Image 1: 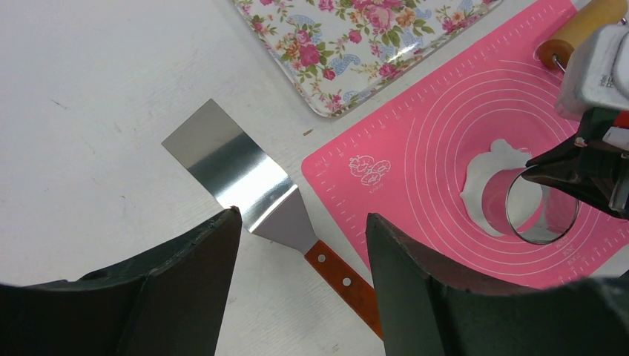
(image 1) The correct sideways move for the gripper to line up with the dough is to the right.
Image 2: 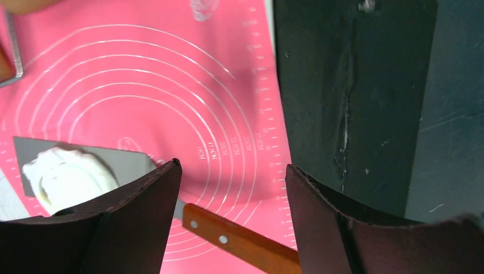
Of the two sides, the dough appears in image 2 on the left.
